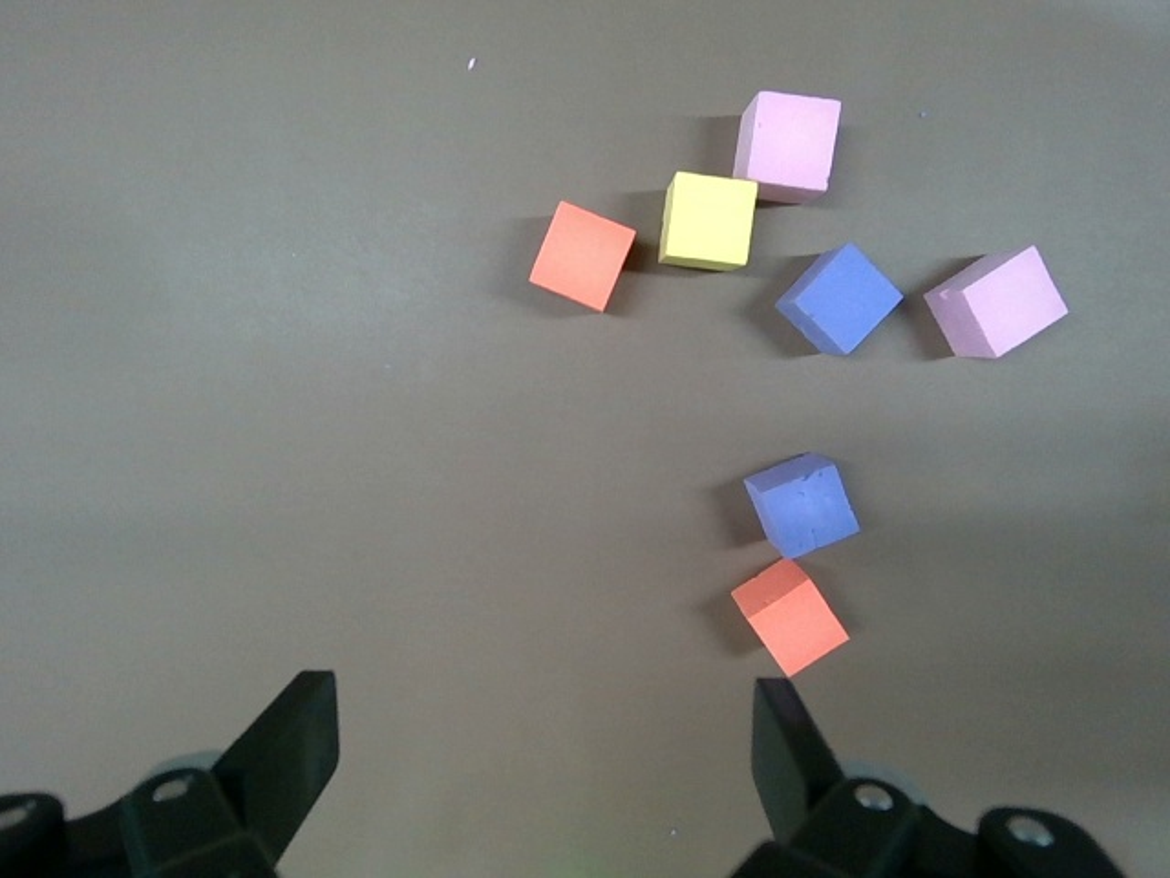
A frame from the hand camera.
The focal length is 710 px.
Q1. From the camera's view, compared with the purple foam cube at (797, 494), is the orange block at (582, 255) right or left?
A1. left

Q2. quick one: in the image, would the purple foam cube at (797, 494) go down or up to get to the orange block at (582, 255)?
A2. up

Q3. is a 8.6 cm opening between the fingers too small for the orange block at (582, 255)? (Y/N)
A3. N

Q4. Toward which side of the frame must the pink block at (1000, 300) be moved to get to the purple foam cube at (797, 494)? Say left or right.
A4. left

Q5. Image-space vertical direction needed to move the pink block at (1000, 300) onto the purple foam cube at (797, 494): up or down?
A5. down

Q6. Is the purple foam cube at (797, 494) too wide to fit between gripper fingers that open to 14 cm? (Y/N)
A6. N

